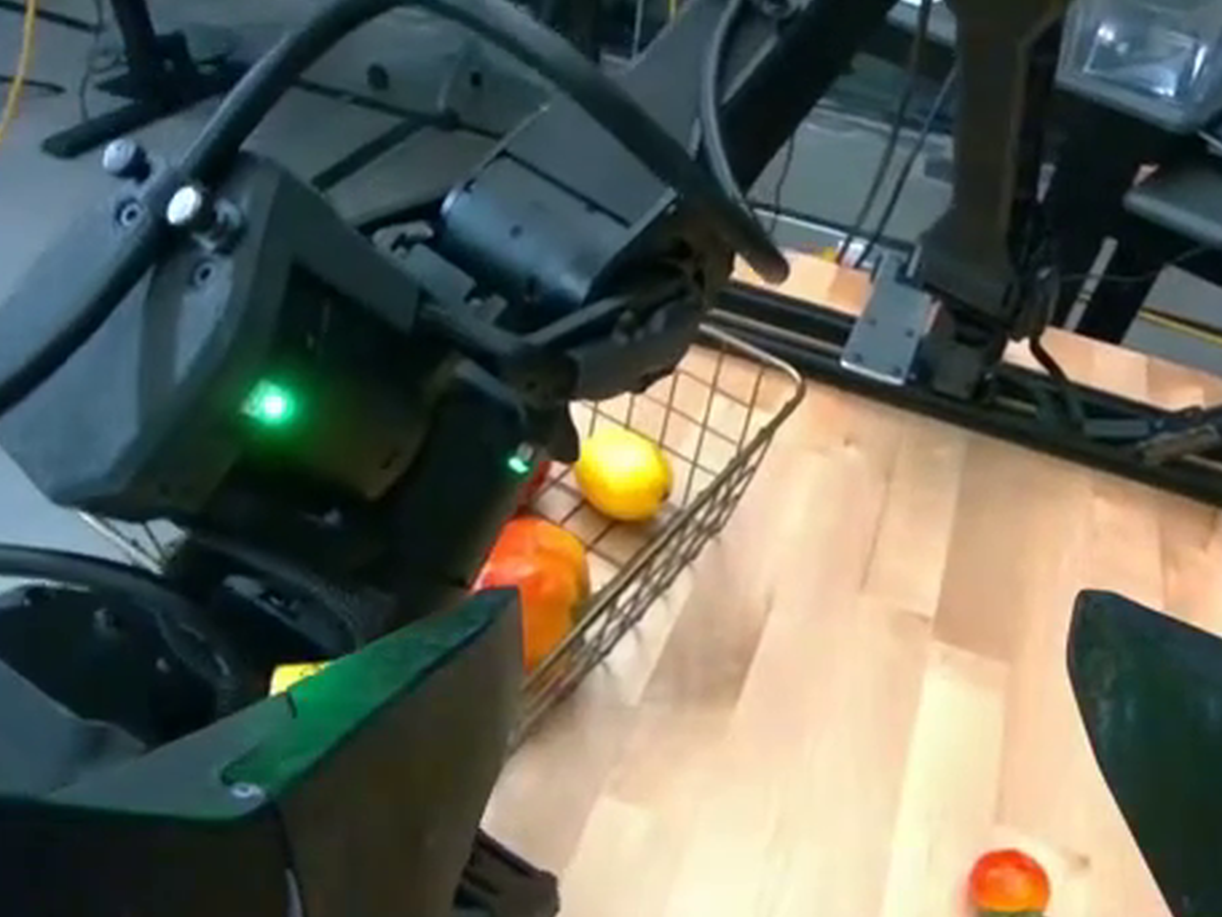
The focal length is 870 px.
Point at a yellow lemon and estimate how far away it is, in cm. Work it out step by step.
Location: (623, 473)
Edges: (609, 517), (637, 433)
Apparent size = √((637 - 609)² + (517 - 433)²) = 89 px
Real size ≈ 5.3 cm
Depth = focal length × real size / apparent size = 870 × 5.3 / 89 = 51.8 cm
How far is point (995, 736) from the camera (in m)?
0.47
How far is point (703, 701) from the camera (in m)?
0.46
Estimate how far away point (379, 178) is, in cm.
265.0
